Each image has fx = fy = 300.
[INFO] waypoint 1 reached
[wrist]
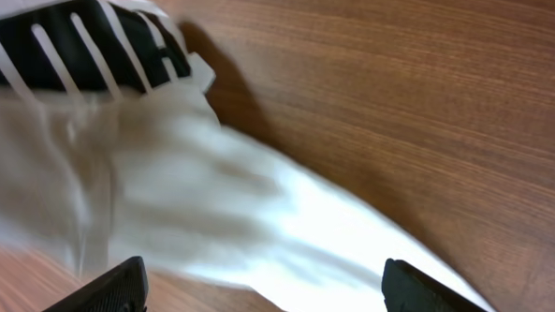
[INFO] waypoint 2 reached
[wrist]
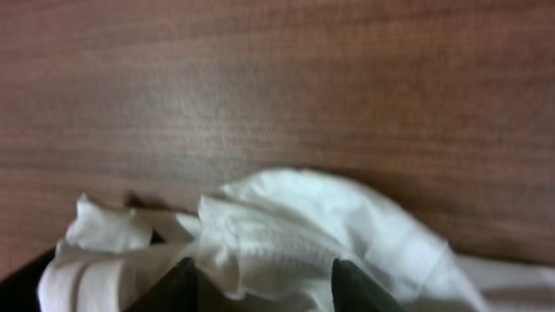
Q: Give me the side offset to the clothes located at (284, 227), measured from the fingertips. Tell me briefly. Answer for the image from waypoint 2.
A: 5 mm right or so.
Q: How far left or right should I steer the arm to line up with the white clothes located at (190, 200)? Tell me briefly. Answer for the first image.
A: Roughly 81 mm left for the white clothes located at (190, 200).
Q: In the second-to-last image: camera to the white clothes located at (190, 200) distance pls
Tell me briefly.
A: 299 mm or so.
